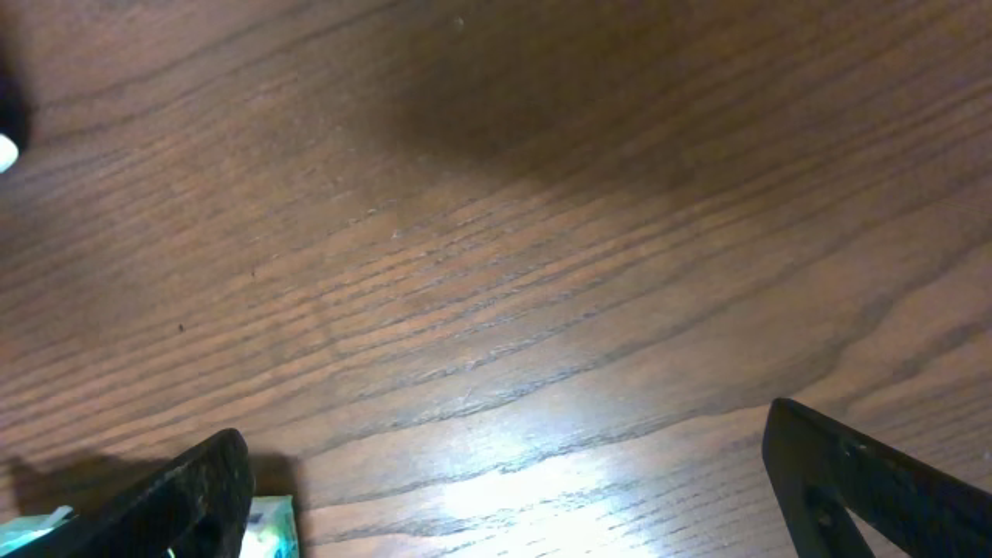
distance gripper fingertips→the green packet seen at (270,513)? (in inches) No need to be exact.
5 in.
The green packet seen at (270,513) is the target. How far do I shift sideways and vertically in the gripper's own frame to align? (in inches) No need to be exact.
Left 3 in, then down 3 in.
